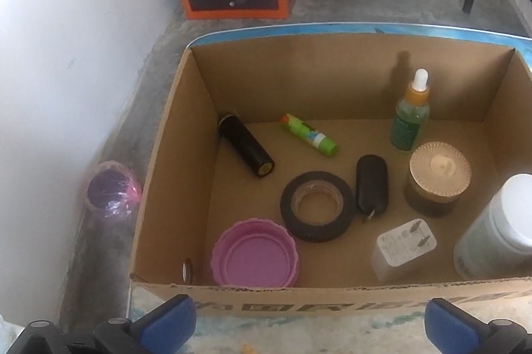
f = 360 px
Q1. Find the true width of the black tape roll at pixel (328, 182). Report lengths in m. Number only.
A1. 0.067

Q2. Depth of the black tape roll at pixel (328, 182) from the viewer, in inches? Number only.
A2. 13.1

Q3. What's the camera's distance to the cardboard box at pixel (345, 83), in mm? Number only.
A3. 338

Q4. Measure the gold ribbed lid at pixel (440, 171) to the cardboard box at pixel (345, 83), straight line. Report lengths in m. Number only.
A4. 0.128

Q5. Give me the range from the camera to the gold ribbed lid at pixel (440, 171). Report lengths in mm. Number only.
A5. 299

